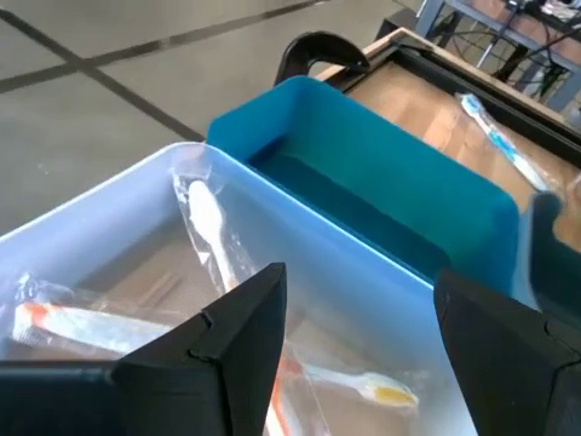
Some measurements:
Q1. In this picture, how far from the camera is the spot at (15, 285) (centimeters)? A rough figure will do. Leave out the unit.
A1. 16

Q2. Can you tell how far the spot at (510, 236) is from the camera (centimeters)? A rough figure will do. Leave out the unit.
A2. 25

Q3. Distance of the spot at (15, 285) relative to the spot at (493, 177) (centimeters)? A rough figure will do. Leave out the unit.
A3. 43

